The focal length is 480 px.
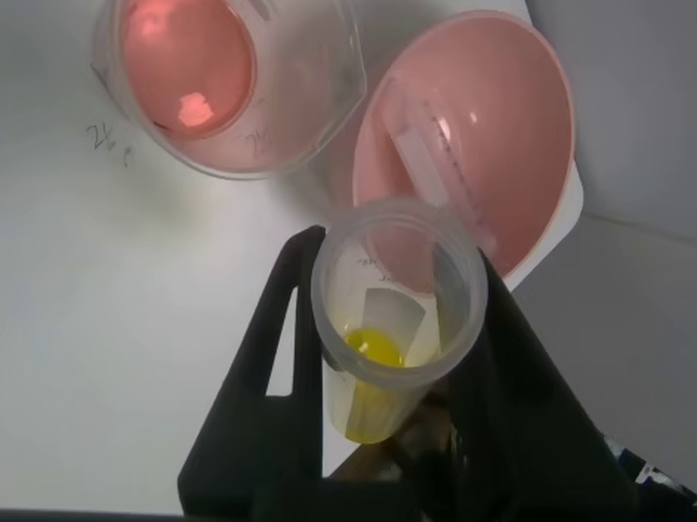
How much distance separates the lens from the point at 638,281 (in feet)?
1.455

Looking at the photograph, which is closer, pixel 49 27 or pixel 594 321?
pixel 49 27

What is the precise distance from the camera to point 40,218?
0.225m

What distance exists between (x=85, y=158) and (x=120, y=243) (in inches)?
1.77

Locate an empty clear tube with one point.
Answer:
(440,166)

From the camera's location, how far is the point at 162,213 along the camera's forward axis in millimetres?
252

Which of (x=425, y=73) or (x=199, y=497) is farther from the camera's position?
(x=425, y=73)

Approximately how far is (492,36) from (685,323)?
33.6cm

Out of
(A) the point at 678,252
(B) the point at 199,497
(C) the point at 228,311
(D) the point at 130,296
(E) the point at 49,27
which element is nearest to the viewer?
(B) the point at 199,497

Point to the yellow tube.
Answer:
[391, 345]

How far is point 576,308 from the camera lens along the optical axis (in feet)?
1.809

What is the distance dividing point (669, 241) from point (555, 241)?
0.085 meters

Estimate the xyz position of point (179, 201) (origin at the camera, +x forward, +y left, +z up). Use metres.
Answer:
(0.255, 0.090, 0.031)

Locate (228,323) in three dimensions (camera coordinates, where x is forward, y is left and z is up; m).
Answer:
(0.291, 0.073, -0.038)

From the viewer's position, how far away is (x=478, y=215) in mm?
301

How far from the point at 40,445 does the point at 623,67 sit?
416 mm

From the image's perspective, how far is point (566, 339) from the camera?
0.610 metres

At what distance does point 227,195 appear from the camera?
0.873 ft

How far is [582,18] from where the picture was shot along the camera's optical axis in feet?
1.005
